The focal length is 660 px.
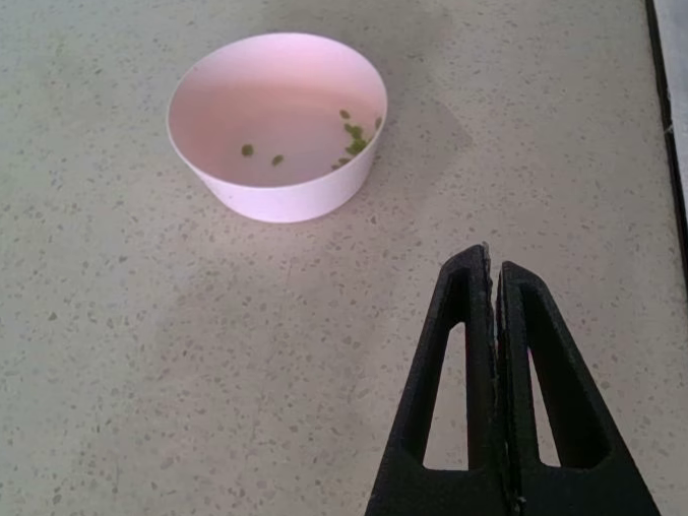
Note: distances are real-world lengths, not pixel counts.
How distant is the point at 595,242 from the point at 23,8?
0.43 m

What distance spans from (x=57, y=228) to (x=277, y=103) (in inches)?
5.83

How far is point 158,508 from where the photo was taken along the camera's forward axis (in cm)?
30.1

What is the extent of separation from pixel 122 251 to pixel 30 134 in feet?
0.38

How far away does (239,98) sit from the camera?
0.42 m

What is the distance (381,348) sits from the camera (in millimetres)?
331

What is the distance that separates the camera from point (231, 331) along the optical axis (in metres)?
0.35

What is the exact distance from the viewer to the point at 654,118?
0.40m

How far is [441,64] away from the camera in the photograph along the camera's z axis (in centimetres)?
44.1

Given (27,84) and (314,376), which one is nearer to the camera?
(314,376)

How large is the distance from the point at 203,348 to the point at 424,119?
0.19 m

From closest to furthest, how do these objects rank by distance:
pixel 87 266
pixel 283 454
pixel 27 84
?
pixel 283 454, pixel 87 266, pixel 27 84

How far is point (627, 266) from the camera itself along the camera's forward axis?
340 millimetres

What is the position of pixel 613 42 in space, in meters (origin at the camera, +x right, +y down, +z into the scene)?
(0.181, -0.145, 0.436)

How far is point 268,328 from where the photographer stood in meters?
0.34

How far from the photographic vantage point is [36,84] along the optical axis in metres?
0.46

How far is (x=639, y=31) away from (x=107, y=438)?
0.41 meters

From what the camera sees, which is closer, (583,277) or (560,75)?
(583,277)

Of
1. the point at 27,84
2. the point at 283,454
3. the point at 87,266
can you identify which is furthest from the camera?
the point at 27,84

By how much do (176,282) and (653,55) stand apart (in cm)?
33.4

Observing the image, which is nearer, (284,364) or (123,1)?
(284,364)

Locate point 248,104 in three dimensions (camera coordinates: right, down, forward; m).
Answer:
(-0.057, -0.095, 0.427)

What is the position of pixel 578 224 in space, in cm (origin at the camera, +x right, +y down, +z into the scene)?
(13.1, -1.9, 35.8)
